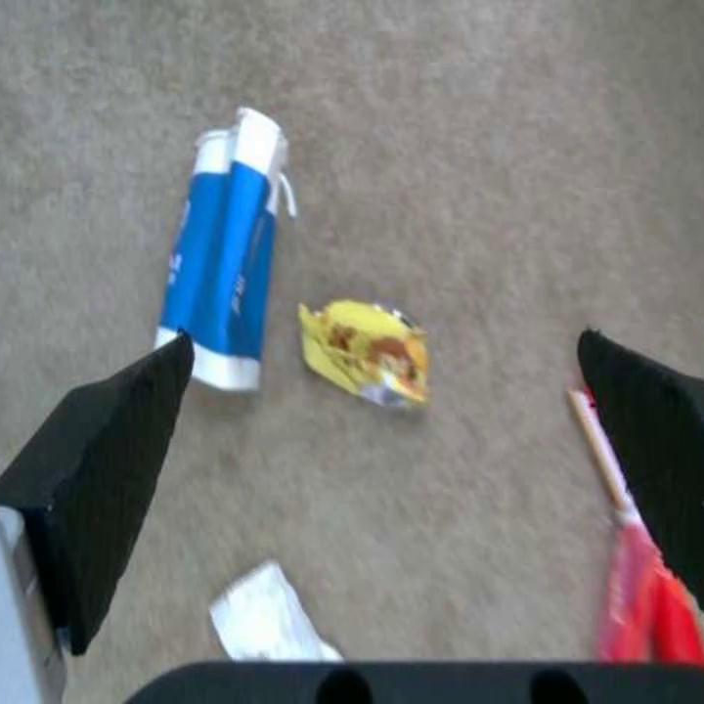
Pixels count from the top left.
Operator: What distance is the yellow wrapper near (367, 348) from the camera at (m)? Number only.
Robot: 0.341
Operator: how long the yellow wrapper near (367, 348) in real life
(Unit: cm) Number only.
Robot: 9.3
